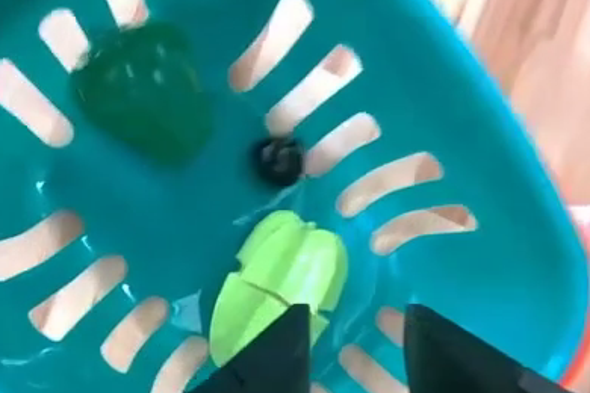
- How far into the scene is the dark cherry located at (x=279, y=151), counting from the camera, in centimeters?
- 22.7 centimeters.
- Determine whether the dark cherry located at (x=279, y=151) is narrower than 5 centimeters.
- Yes.
